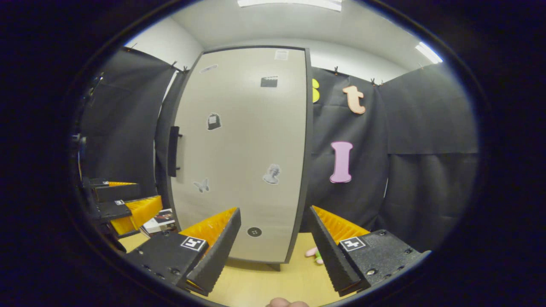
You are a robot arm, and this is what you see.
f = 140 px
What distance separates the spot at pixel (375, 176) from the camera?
74.1 cm.
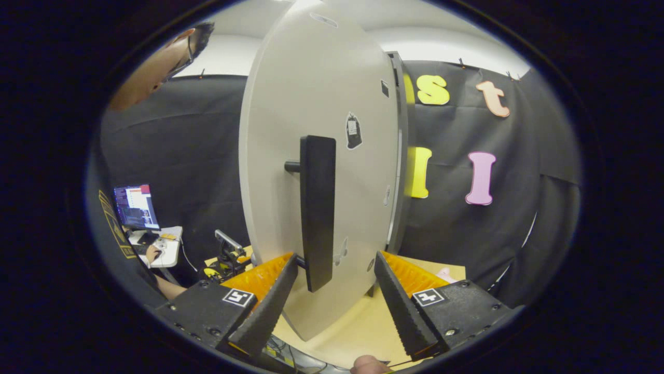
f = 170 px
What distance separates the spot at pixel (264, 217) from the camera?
12.2 cm.
